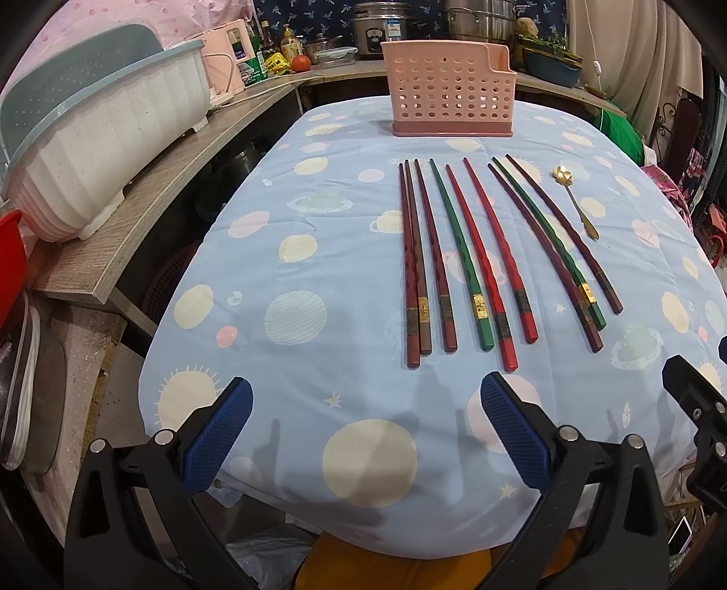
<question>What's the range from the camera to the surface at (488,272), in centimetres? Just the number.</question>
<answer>19.4</answer>
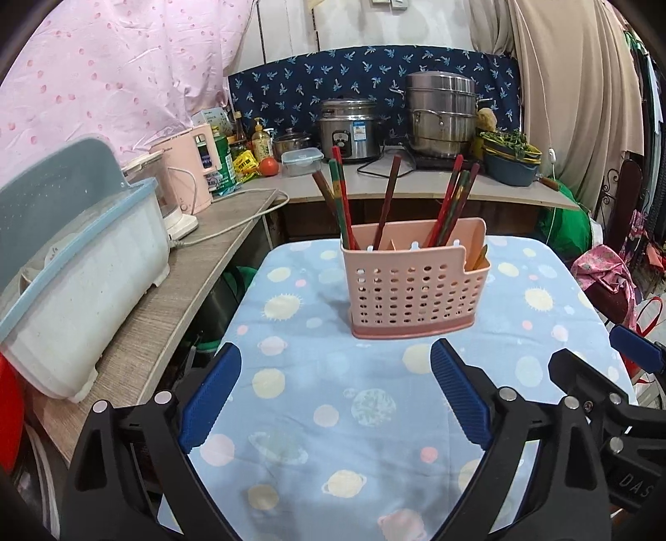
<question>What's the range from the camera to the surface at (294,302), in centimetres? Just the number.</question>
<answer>43.0</answer>
